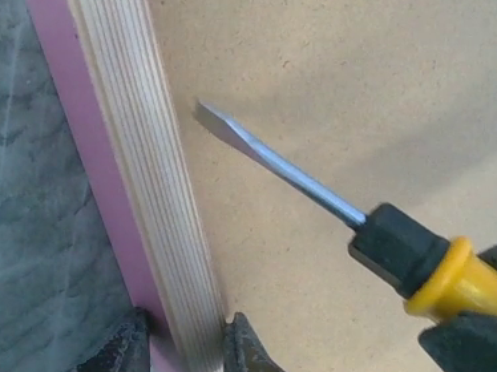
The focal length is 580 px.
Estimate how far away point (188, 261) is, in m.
0.136
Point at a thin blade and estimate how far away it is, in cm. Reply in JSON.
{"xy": [214, 118], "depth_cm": 13.3}
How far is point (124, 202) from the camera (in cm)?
12.3
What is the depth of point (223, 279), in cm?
15.9
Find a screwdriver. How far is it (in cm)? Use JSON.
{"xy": [429, 265], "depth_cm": 11.2}
